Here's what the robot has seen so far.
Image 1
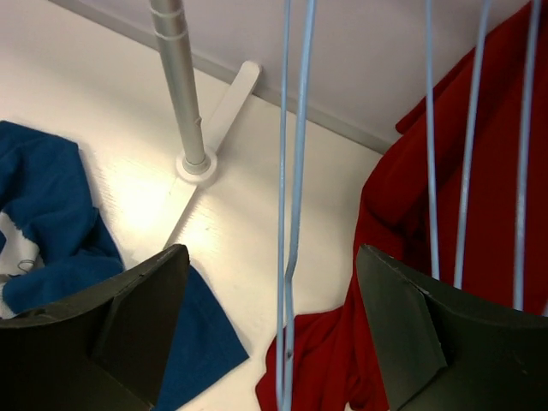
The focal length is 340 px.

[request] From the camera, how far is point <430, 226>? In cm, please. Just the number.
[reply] 39.8
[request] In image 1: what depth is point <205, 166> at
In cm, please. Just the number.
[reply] 43.7
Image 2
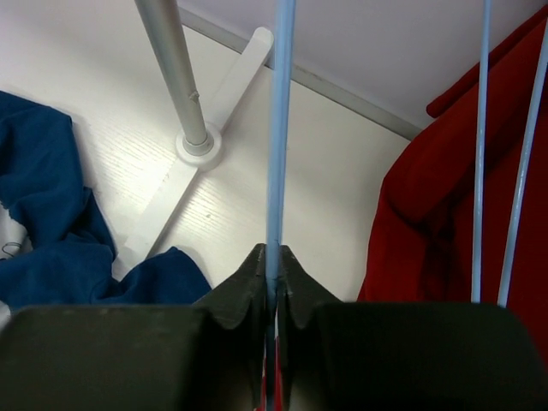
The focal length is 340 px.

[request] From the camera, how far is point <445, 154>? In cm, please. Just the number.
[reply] 31.8
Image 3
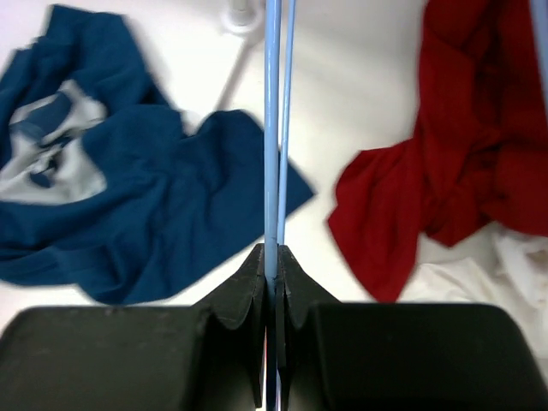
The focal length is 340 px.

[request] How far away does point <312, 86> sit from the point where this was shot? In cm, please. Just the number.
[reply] 43.6
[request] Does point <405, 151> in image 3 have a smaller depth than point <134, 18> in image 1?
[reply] yes
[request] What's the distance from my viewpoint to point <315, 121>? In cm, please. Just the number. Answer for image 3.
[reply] 42.4
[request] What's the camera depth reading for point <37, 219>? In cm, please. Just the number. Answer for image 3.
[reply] 38.1
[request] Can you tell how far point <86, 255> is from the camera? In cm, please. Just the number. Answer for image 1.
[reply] 38.5
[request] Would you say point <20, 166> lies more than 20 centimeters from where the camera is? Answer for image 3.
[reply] yes
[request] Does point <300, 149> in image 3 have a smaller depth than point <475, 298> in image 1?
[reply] no
